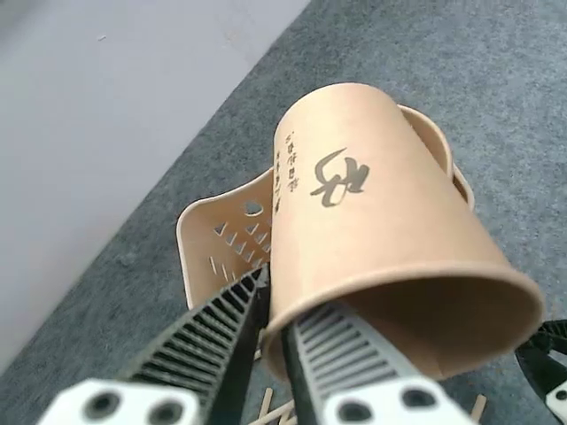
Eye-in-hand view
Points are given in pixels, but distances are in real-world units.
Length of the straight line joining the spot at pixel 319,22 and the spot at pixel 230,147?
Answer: 18.2 cm.
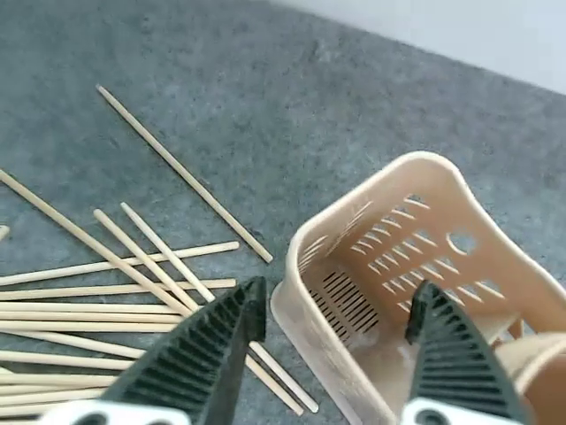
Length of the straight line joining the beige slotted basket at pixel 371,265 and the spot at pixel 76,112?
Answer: 25.4 cm.
